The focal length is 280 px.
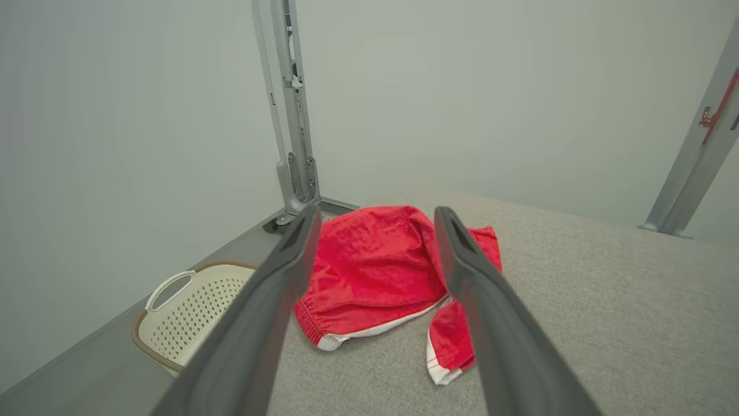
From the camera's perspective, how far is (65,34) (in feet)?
1.439

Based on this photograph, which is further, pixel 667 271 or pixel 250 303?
pixel 667 271

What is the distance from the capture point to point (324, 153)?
990 millimetres

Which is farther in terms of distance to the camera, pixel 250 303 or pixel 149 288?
pixel 149 288

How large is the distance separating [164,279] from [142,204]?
0.206m

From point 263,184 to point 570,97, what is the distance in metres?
0.850

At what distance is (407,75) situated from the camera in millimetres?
734

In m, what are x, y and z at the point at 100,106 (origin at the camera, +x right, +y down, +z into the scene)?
(-0.501, -0.176, 0.506)

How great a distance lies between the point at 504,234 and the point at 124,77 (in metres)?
0.731

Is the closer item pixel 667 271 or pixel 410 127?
pixel 667 271

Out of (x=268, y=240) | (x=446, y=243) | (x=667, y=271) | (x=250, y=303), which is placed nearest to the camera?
(x=250, y=303)

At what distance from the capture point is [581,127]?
60.2cm

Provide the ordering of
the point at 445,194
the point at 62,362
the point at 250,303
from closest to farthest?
the point at 250,303, the point at 445,194, the point at 62,362

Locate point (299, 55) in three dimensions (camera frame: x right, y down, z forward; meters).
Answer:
(-0.209, -0.442, 0.859)

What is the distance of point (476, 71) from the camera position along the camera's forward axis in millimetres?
655

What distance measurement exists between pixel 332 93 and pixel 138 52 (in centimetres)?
47.8

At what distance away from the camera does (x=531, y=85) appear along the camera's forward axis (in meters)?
0.613

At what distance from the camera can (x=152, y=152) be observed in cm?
60.6

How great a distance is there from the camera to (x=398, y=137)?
824mm

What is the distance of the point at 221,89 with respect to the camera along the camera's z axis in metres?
0.712

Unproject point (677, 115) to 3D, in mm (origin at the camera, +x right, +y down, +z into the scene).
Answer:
(598, -163, 514)

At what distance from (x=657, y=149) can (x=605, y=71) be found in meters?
0.195

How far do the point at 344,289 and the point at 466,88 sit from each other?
60.3cm
